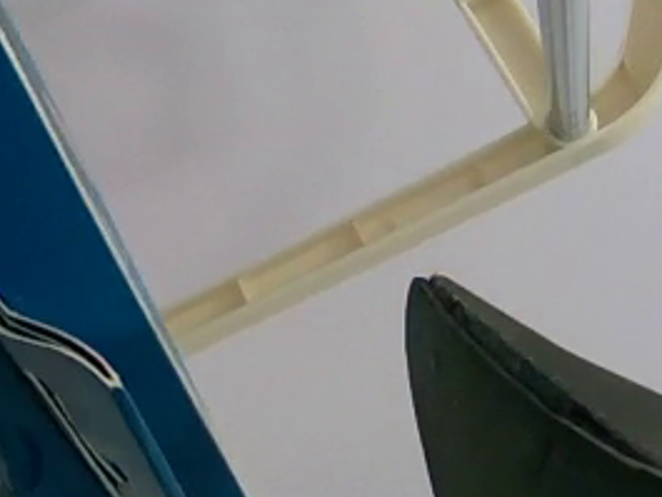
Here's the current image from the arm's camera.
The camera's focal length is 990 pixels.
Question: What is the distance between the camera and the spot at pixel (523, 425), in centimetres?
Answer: About 10.5 centimetres.

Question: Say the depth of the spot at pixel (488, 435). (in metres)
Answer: About 0.116 metres.

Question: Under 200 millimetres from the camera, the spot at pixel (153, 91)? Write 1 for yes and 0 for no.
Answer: 0

